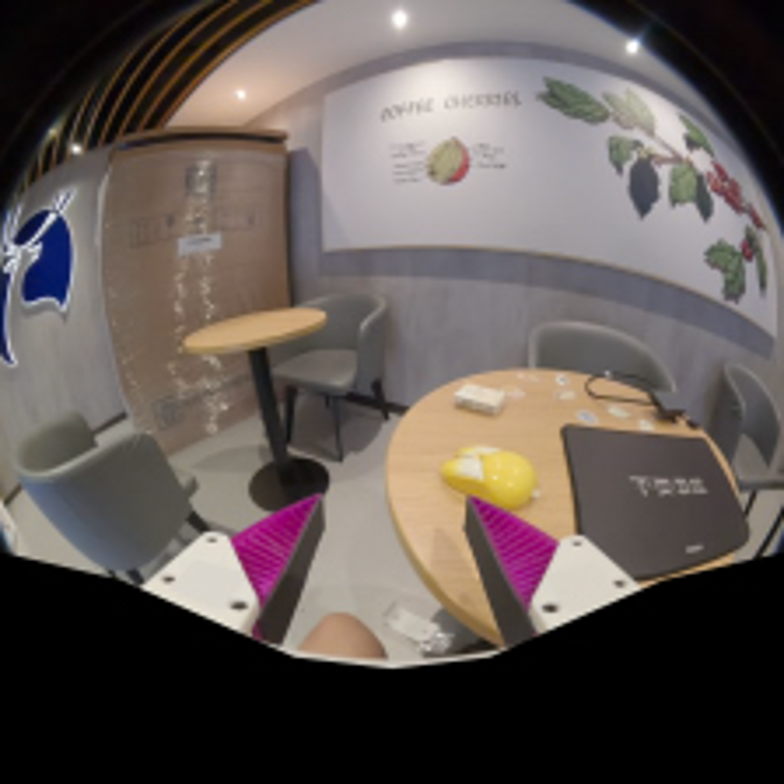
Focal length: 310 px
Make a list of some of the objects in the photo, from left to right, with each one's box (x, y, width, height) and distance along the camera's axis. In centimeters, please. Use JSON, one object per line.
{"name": "clear plastic wrapper", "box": [102, 133, 188, 322], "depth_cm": 124.5}
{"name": "gray chair", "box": [270, 294, 118, 168], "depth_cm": 171.6}
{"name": "yellow computer mouse", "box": [441, 444, 95, 67], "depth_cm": 25.9}
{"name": "white small box", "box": [455, 385, 49, 31], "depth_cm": 43.1}
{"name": "gray chair", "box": [528, 322, 148, 70], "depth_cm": 106.8}

